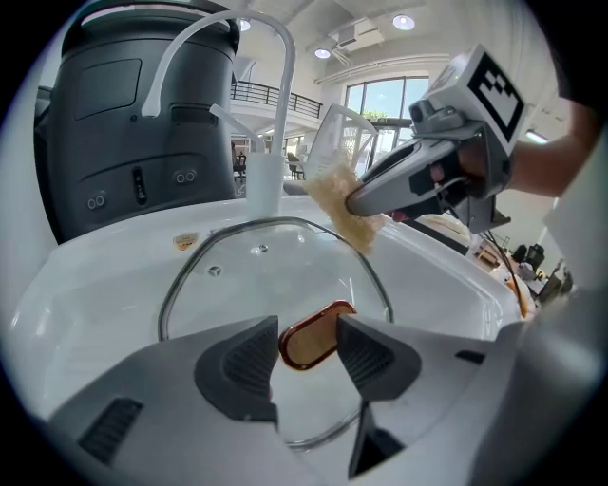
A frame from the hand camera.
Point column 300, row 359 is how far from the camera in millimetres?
96
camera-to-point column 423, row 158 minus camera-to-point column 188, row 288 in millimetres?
-60
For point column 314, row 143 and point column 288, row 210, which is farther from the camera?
point column 314, row 143
